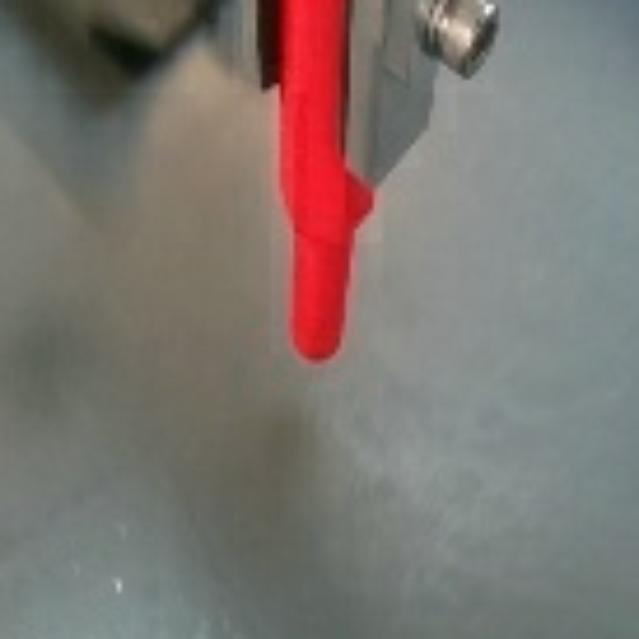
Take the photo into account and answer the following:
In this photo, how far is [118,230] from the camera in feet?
0.838

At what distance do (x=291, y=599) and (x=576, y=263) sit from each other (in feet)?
0.439

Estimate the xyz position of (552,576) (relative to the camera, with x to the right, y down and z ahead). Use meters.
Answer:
(0.069, 0.057, 0.224)

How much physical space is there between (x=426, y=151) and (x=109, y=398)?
13.4 cm

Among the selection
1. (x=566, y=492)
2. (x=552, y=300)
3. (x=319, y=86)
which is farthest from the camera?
(x=552, y=300)

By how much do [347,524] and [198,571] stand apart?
0.150ft

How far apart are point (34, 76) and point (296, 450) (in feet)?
0.501

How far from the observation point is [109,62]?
0.925ft

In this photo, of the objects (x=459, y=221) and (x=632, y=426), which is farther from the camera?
(x=459, y=221)

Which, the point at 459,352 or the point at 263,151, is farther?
the point at 263,151

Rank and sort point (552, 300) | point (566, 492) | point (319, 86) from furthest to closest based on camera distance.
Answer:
point (552, 300)
point (566, 492)
point (319, 86)

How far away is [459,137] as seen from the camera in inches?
11.00

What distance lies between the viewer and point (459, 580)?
0.221 meters

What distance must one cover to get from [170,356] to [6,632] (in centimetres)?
7.7

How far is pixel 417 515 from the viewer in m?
0.227

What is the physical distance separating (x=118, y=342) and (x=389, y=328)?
0.297 feet

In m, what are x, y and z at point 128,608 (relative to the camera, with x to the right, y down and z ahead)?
(-0.055, 0.062, 0.212)

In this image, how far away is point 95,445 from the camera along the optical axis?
0.748ft

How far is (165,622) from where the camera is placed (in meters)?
0.212

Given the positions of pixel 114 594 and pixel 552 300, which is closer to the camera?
pixel 114 594

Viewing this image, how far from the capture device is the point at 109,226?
0.256 meters

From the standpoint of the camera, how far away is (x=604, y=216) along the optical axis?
0.271 metres

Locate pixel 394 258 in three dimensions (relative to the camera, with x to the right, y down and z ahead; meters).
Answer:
(0.026, -0.016, 0.259)
